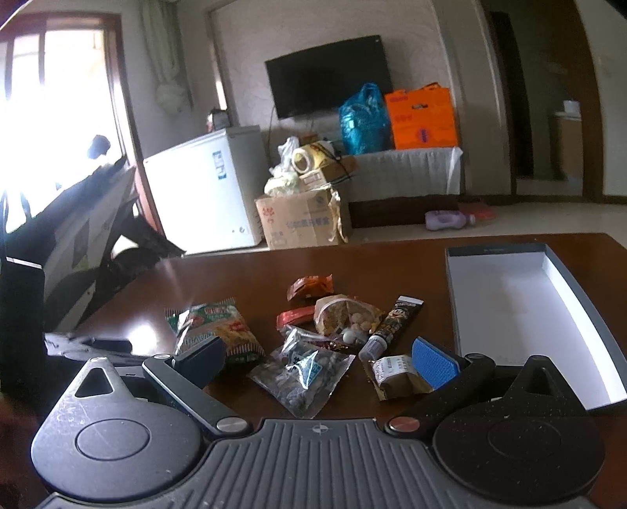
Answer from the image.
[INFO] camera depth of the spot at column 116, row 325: 19.5 inches
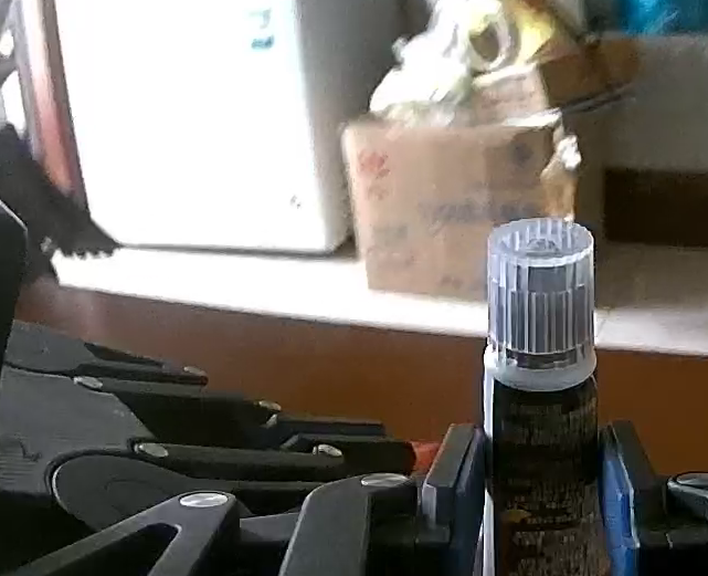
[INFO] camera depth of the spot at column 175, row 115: 84.8 inches
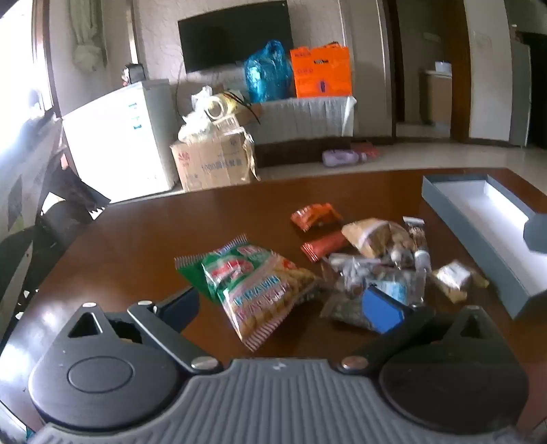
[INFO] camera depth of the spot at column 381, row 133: 84.6 inches
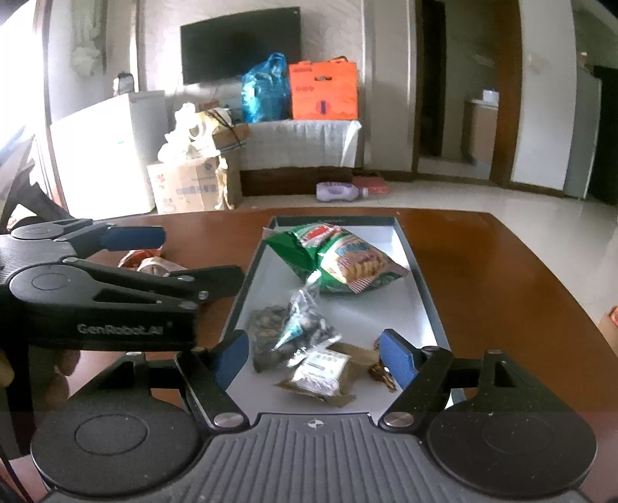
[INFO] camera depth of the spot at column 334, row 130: 64.8 inches
